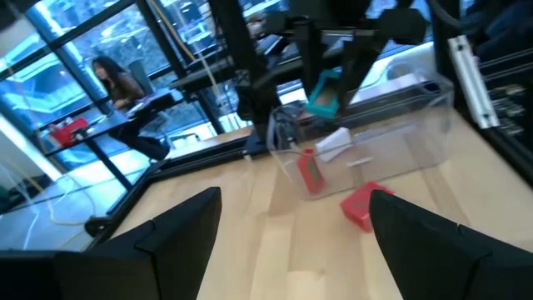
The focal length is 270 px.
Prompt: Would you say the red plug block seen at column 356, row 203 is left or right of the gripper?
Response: Right

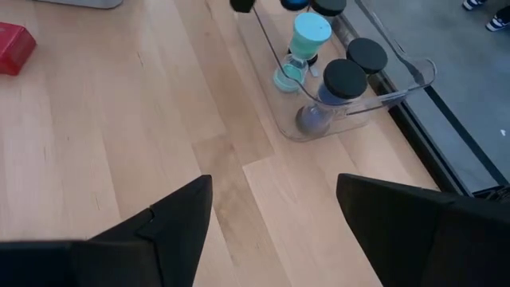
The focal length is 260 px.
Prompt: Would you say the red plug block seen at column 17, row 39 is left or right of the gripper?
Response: Left

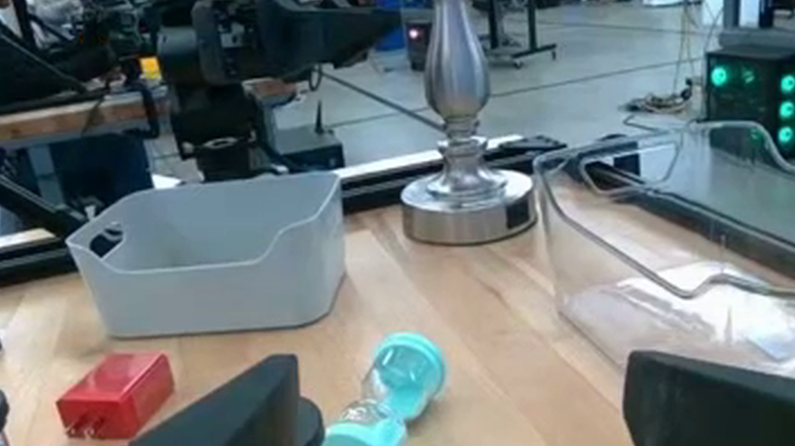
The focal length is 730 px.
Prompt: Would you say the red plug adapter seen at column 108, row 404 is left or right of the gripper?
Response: Left

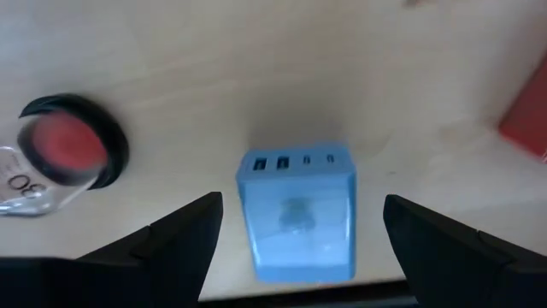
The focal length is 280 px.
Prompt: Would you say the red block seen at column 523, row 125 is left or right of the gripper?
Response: Right

